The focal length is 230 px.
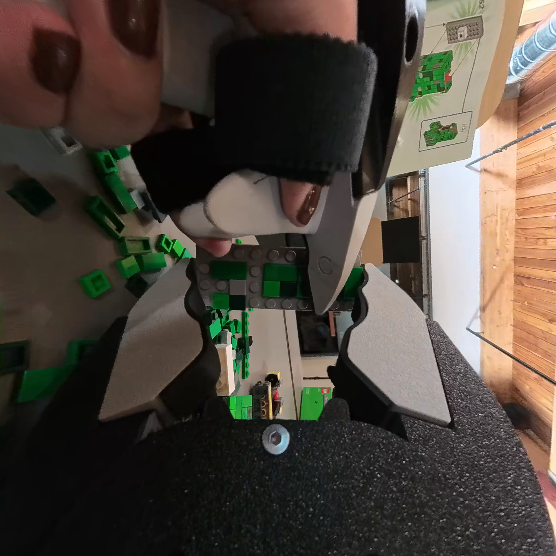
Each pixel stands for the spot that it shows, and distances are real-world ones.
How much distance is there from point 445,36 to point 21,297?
1.591ft

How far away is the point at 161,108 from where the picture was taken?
0.07 meters

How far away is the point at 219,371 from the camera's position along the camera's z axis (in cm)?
7.9

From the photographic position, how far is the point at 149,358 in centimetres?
7.0

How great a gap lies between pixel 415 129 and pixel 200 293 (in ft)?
1.35

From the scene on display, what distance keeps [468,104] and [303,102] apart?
18.29 inches

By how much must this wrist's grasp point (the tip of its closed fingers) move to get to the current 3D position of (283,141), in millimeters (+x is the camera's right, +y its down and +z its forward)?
(1, -20, -92)

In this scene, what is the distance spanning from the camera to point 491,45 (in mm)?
312

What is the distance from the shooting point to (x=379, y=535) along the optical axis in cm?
3.8

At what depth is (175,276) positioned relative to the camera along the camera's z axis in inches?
4.18

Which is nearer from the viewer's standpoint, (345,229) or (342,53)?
(342,53)

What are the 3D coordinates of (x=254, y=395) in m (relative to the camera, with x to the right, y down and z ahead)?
(-0.024, 0.118, 0.234)

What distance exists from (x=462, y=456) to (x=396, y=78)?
3.60 inches

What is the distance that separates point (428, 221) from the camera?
3.42 meters

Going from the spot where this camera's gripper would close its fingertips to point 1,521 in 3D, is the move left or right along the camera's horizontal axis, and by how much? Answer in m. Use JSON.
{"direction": "left", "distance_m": 0.050}

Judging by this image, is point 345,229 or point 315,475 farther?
point 345,229

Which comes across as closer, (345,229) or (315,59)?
(315,59)

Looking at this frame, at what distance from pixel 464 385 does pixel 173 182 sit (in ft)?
0.34

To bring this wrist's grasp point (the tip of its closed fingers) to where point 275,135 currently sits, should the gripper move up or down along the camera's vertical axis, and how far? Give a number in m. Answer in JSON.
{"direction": "up", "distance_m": 0.022}

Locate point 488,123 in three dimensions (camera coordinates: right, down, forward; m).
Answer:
(2.751, -2.024, 3.051)

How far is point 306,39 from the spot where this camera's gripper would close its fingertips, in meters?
0.10

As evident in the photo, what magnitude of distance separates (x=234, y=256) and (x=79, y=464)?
80mm

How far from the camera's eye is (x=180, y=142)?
0.07 m

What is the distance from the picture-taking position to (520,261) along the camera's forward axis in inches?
122.59

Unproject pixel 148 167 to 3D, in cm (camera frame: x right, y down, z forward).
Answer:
(-4.2, -3.5, 7.5)
